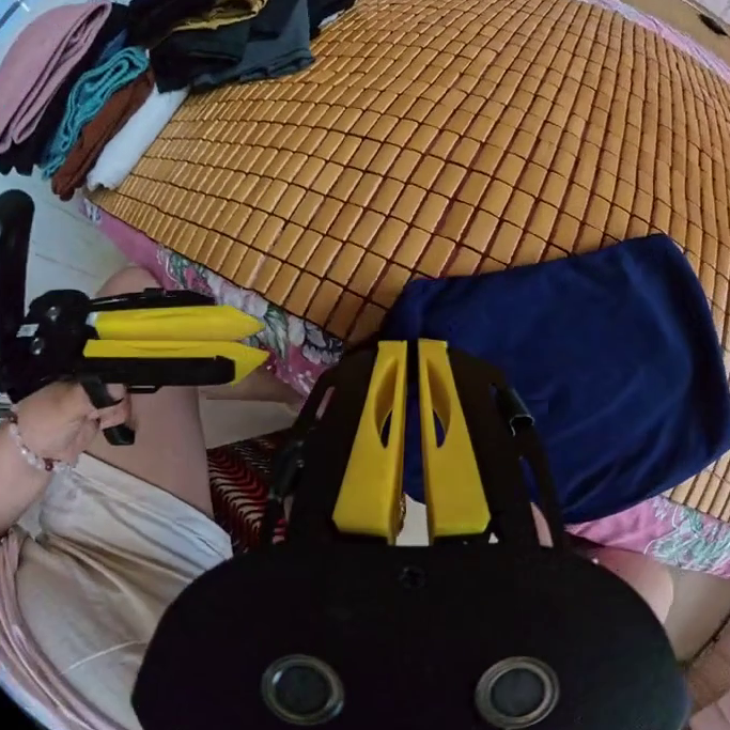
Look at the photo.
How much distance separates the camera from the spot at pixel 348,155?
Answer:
Its depth is about 29.0 centimetres.
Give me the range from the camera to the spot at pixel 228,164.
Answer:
33.9 centimetres.
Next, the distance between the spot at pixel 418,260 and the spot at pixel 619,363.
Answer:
About 19.7 centimetres apart.
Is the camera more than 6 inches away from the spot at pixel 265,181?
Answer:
Yes
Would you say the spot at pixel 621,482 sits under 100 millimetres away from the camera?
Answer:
No
